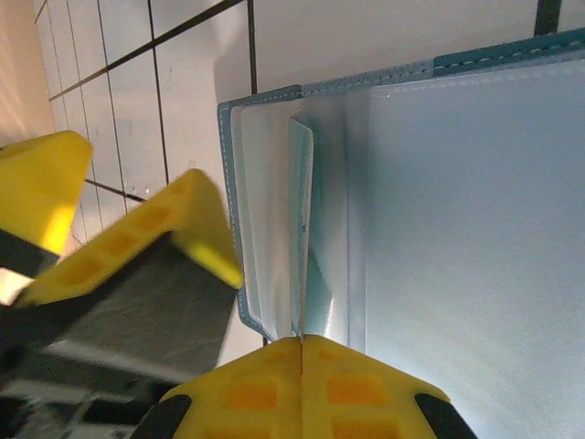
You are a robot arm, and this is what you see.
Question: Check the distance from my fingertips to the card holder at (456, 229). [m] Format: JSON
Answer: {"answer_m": 0.051}

